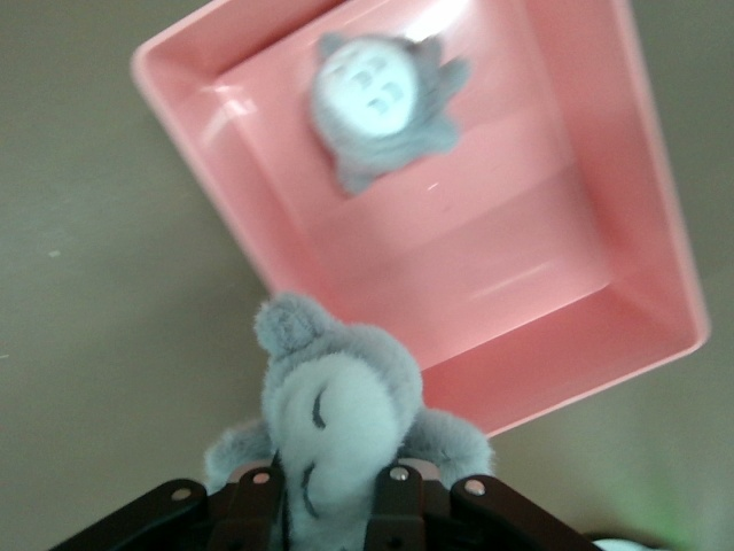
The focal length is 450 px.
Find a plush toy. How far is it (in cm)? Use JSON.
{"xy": [340, 419], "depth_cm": 12.2}
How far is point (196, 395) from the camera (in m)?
0.418
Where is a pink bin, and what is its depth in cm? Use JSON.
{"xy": [596, 344], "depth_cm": 34.1}
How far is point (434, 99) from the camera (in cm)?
27.4
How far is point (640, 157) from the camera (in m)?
0.270
